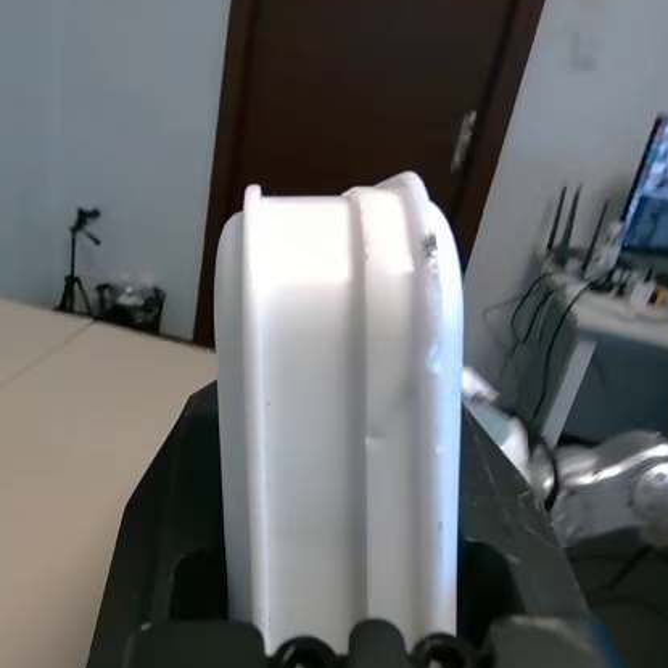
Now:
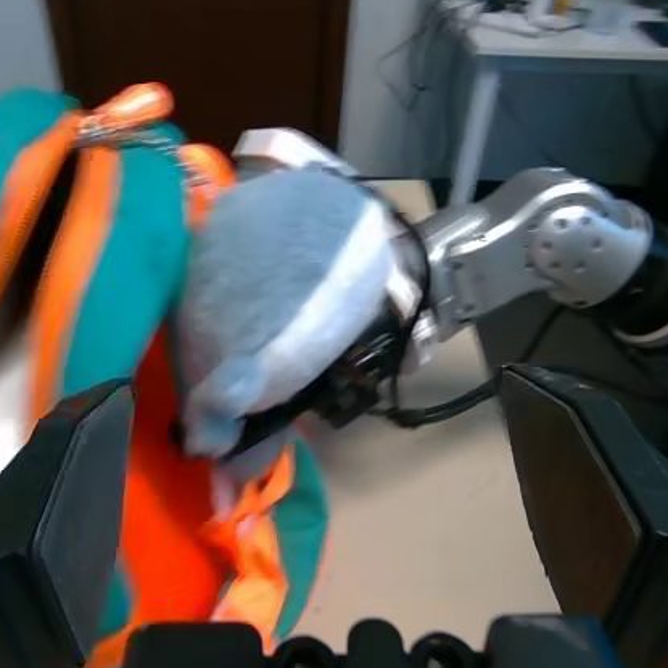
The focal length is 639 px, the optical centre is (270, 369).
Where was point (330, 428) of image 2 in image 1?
hidden
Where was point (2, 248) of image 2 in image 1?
hidden
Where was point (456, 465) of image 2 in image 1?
out of view
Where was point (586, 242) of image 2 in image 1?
out of view
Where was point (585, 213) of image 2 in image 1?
out of view
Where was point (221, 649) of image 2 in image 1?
on the gripper
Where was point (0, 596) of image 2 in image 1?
on the gripper
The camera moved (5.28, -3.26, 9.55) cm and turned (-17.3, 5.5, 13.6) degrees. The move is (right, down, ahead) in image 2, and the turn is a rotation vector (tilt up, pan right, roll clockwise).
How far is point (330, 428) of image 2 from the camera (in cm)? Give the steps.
In image 1: hidden, so can't triangulate
Depth ~ 44.2 cm
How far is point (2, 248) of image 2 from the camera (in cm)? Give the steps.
In image 1: hidden, so can't triangulate
Depth ~ 21.0 cm
